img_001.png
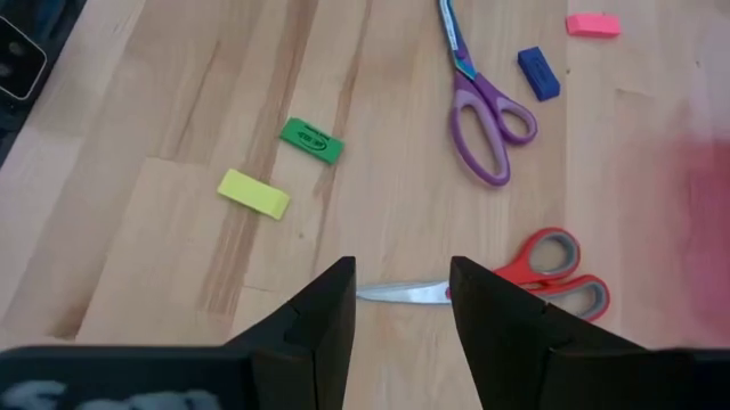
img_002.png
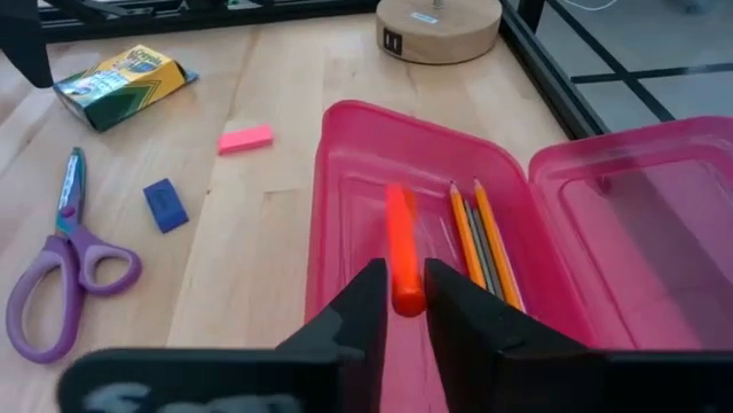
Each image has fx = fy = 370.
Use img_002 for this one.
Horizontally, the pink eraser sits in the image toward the left.
